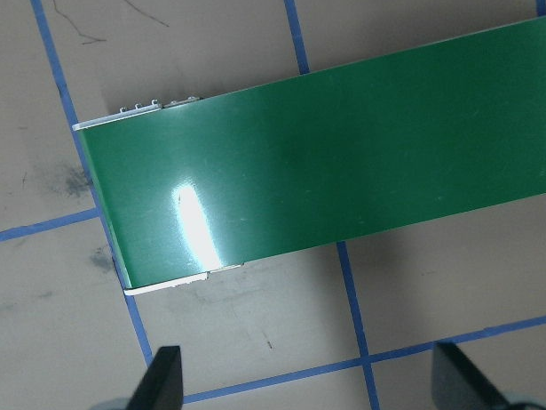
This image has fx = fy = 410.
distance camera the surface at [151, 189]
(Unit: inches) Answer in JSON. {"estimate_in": 14.5}
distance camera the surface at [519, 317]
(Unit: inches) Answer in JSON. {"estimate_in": 18.4}
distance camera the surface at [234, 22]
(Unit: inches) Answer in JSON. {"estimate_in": 16.1}
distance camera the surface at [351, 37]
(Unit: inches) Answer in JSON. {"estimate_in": 16.2}
